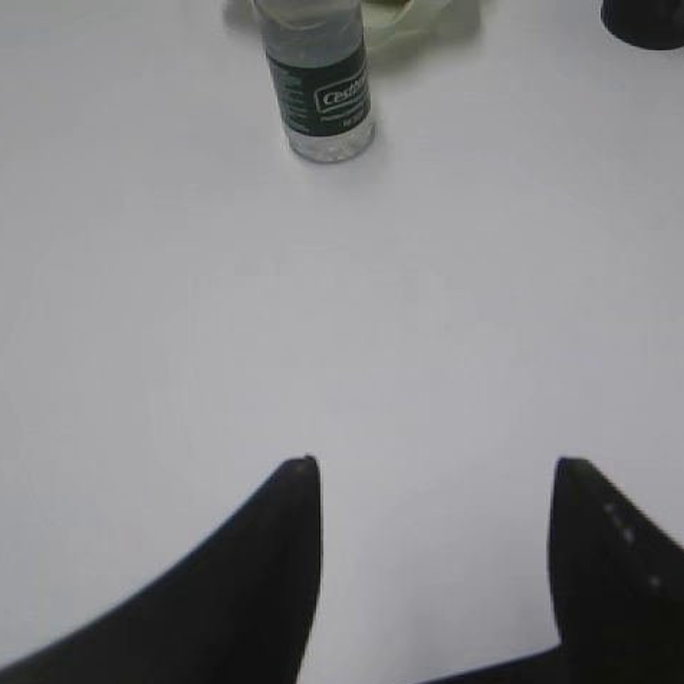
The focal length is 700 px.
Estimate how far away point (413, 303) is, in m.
0.405
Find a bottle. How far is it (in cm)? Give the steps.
Position in the image: (311, 36)
Endpoints: (275, 83), (365, 72)
Apparent span = √((365 − 275)² + (83 − 72)²) = 91 px
True span ≈ 5.3 cm
Distance = focal length × true span ÷ apparent span = 700 × 5.3 ÷ 91 = 40.8 cm
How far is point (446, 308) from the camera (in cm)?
40.3
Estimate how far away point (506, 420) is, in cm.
36.5
